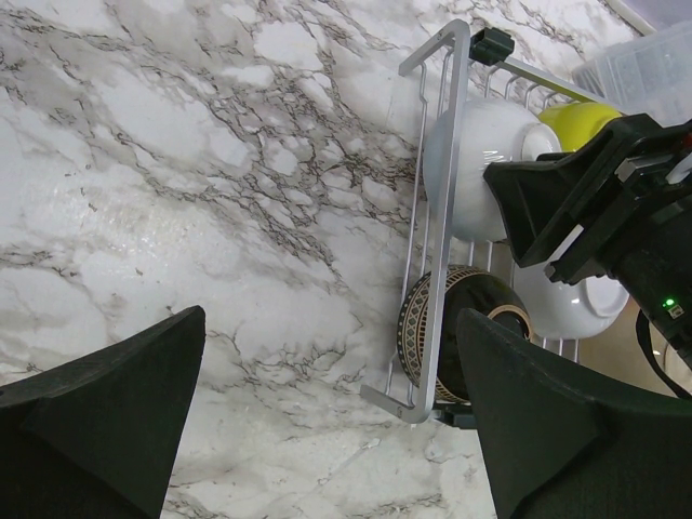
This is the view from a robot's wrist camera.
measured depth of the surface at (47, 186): 28 centimetres.
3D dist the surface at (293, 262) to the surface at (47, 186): 18 centimetres.
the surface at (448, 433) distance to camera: 41 centimetres.
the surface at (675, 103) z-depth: 50 centimetres.
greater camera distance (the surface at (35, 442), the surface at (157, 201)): The surface at (157, 201).
